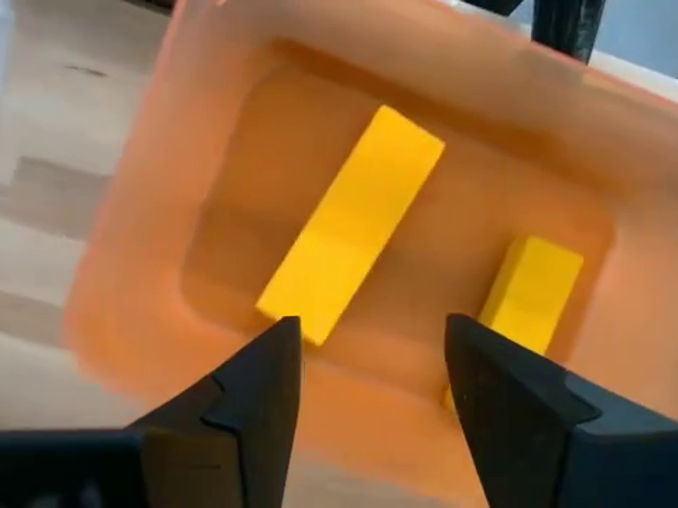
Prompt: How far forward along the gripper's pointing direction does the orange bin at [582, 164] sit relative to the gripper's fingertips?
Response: 3.6 inches ahead.

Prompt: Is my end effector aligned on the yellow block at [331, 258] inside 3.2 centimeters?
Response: Yes

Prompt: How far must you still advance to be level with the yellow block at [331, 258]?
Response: Around 2.6 inches to go.

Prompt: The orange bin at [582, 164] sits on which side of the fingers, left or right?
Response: From what I can see, right.

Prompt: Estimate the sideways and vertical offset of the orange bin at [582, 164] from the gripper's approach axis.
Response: It's 3.5 inches right and 1.0 inches up.

